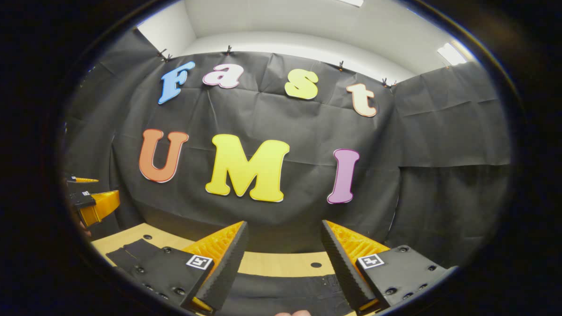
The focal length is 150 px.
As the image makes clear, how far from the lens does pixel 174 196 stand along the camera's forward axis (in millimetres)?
630

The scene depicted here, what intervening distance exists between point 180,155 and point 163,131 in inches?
8.67

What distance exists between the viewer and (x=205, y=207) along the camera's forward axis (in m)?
0.665

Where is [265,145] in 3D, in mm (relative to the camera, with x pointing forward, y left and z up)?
(771, 81, 72)

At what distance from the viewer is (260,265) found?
0.523 metres

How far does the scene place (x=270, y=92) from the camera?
862 mm

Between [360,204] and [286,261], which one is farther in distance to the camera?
[360,204]

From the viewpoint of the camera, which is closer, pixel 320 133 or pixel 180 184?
pixel 180 184

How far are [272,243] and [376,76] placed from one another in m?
2.006

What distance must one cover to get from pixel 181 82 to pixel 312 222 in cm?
129.6

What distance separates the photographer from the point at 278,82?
889mm

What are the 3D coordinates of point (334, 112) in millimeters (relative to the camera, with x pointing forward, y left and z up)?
(919, -354, 342)

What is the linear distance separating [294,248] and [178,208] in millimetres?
672

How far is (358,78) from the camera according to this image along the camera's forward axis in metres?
1.091

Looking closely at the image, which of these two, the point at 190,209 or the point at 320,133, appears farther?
the point at 320,133

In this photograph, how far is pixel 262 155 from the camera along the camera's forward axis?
0.757 m

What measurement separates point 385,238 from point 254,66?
167.0 centimetres

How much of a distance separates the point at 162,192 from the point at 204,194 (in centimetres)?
25.8

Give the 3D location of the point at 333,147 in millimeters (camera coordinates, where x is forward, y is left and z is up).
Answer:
(847, -306, 71)

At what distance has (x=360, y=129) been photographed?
922 mm

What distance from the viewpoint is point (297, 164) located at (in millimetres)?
783
